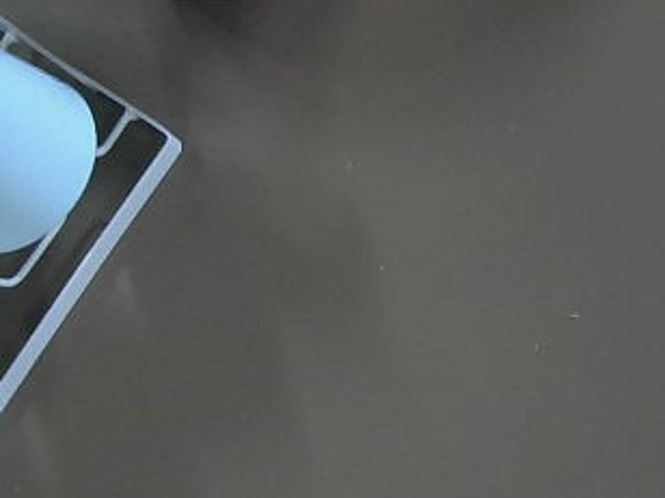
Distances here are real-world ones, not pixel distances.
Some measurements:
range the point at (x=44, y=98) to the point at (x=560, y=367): 9.1 inches
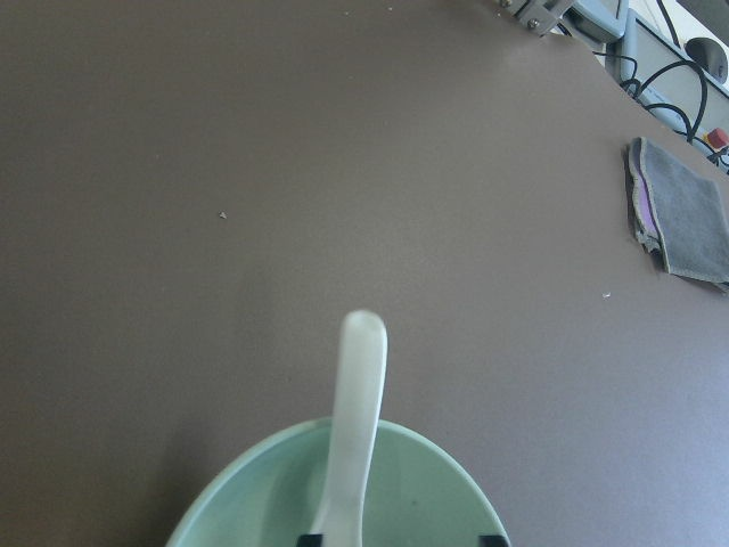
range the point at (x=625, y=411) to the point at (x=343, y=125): 10.2 inches
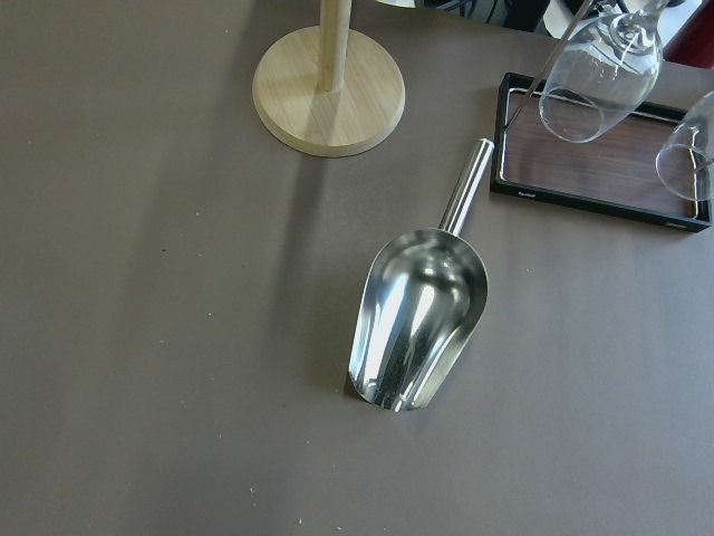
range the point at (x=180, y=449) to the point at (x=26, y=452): 4.3 inches
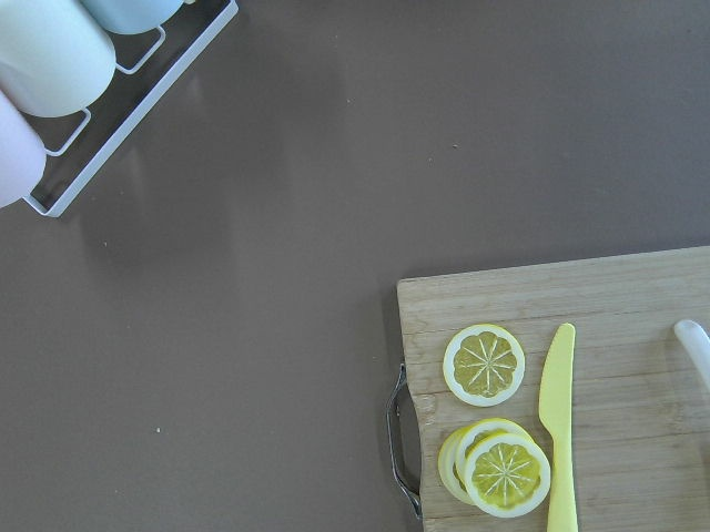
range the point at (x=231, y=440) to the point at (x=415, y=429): 5.4 inches
